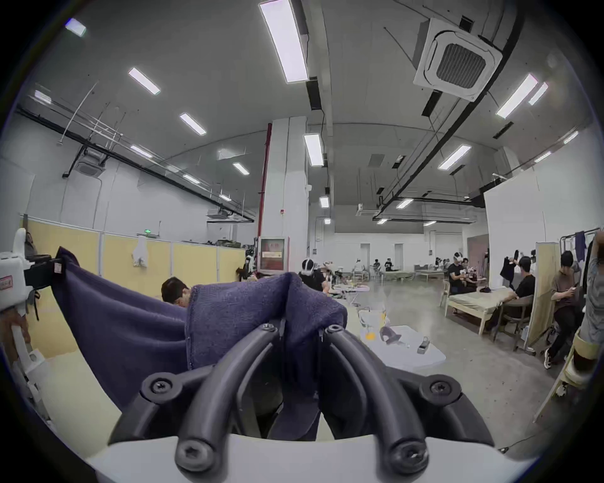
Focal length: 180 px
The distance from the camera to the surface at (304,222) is 4.315 meters.
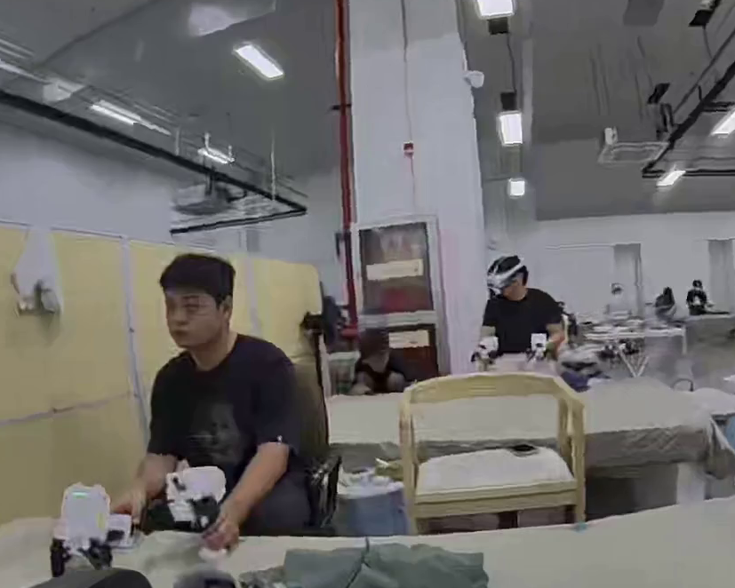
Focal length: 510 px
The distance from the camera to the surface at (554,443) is 1.653 meters.
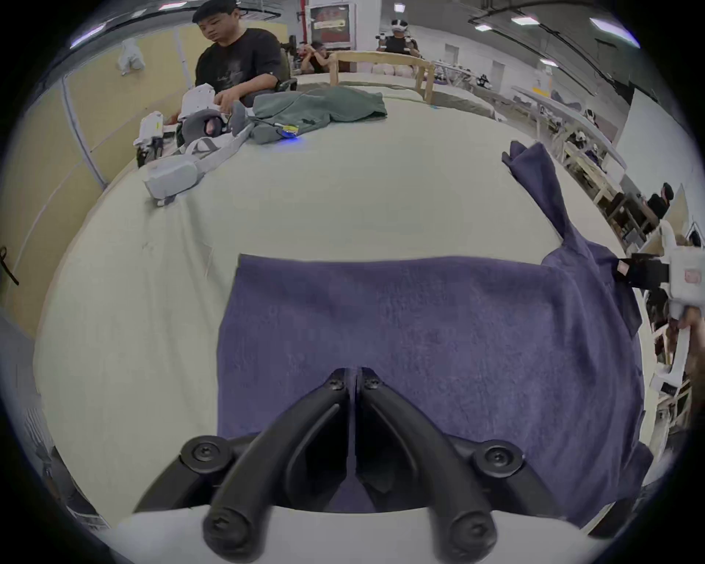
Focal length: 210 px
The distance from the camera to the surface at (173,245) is 0.203 meters.
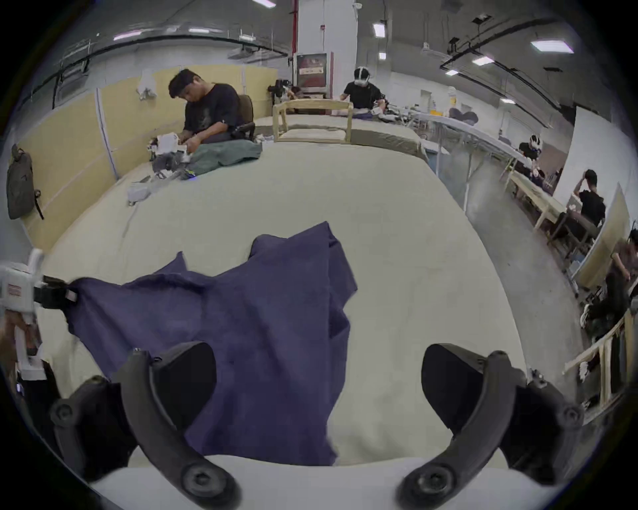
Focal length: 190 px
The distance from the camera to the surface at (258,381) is 0.149 meters.
